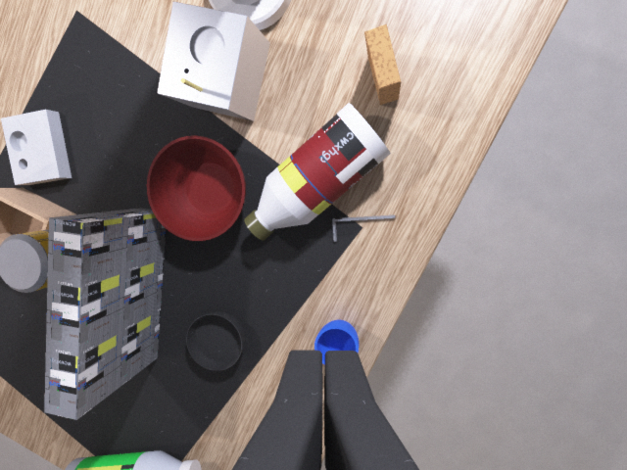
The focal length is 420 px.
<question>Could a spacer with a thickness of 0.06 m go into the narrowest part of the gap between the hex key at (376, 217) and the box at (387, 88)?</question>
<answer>yes</answer>
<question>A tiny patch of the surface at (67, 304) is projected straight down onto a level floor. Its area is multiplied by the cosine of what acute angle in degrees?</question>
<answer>0°</answer>
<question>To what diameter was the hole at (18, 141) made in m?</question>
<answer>0.02 m</answer>
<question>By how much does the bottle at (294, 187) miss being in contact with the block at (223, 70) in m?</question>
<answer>0.06 m</answer>
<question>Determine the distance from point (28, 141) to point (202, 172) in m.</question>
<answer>0.21 m</answer>
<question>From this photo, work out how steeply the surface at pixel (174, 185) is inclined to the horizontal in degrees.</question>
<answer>49°</answer>
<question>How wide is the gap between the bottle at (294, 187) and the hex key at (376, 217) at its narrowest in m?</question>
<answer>0.02 m</answer>
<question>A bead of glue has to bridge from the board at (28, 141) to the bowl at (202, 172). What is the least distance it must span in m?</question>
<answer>0.13 m</answer>
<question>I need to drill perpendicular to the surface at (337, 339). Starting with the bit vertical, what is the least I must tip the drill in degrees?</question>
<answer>0°</answer>
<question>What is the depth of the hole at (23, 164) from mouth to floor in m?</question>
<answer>0.01 m</answer>
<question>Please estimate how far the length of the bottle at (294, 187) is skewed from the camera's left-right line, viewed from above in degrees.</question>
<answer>40°</answer>
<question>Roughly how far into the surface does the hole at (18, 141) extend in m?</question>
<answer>0.01 m</answer>
